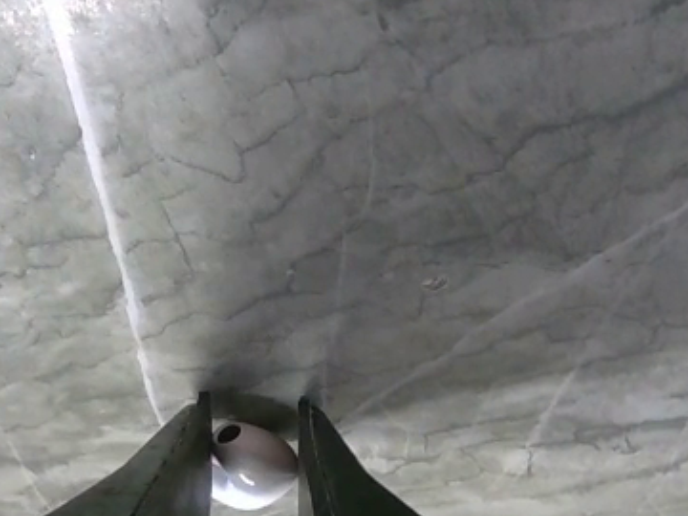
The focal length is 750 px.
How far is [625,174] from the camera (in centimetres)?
9.8

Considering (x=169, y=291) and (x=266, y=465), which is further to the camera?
(x=266, y=465)

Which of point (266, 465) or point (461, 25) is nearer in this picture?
point (461, 25)

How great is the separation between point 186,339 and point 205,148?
0.04 meters

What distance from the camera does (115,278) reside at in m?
0.12

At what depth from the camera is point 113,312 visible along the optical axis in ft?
0.41

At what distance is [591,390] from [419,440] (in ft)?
0.12

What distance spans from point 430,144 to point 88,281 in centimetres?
6.1

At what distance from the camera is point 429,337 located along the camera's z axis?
0.12 meters

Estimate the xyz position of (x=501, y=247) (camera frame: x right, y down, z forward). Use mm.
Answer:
(22, -1, 109)

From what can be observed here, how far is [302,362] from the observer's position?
133 millimetres

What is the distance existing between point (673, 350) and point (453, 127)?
0.189 feet

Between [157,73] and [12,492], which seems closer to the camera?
[157,73]

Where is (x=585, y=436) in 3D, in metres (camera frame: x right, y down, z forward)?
(0.046, 0.034, 0.144)

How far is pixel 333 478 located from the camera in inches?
3.95

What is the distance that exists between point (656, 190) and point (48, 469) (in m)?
0.15

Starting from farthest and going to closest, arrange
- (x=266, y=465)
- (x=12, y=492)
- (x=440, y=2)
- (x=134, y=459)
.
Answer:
1. (x=12, y=492)
2. (x=266, y=465)
3. (x=134, y=459)
4. (x=440, y=2)

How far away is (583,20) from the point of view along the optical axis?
8.3cm

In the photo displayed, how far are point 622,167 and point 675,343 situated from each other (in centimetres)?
3.9

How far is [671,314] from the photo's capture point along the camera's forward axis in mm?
117

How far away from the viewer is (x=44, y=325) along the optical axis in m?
0.13

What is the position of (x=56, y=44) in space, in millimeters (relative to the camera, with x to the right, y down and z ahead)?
(-34, -25, 89)

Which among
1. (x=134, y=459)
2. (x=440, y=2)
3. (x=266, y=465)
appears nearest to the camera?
(x=440, y=2)
